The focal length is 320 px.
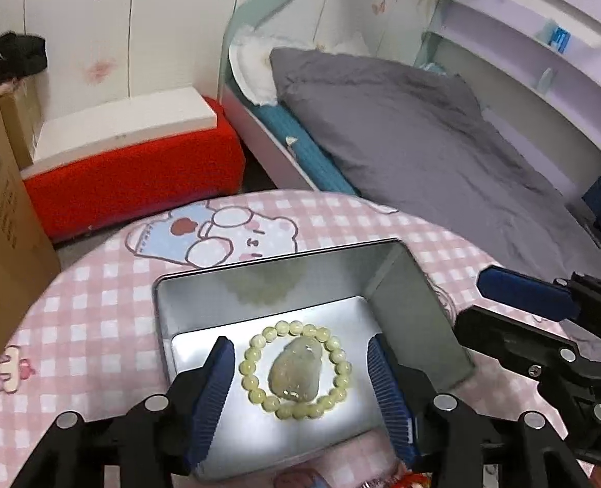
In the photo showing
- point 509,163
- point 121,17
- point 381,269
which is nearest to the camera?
point 381,269

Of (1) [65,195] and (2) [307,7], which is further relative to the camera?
(2) [307,7]

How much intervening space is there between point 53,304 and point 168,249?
98 mm

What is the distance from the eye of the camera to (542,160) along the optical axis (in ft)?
3.77

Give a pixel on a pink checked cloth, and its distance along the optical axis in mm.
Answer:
[93,325], 172 mm

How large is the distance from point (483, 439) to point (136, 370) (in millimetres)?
180

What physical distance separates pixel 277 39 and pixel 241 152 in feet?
1.71

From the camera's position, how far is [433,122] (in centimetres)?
102.1

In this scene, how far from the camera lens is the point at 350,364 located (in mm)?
192

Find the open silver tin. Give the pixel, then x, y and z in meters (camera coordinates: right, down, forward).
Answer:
(413, 305), at (0.068, 0.036, 0.181)

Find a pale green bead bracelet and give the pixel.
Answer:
[297, 374]

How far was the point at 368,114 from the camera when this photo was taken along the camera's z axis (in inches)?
36.37

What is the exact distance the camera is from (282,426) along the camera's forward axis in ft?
0.53

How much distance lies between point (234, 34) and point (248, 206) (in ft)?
3.58

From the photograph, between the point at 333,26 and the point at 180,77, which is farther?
the point at 333,26

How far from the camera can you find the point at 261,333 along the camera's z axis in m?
0.19

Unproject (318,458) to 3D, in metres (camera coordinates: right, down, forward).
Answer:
(0.010, 0.122, 0.152)

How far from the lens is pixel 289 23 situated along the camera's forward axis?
109.7 centimetres

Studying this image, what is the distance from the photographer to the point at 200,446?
0.07 metres

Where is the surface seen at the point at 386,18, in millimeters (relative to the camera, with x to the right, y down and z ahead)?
(420, -1125, 1248)
